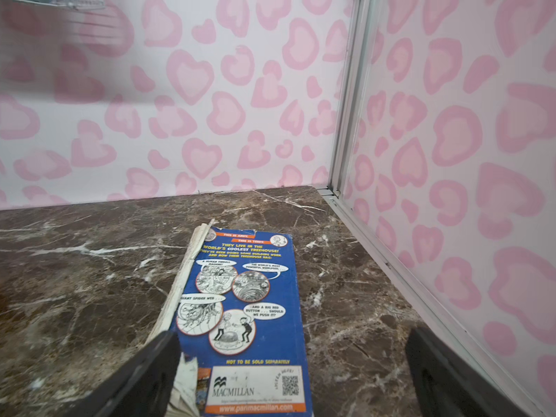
| fingers to the blue book at x=237, y=325 forward along the tool axis | 78mm |
| the blue book at x=237, y=325 side-to-side offset from the fingertips | left 46mm |
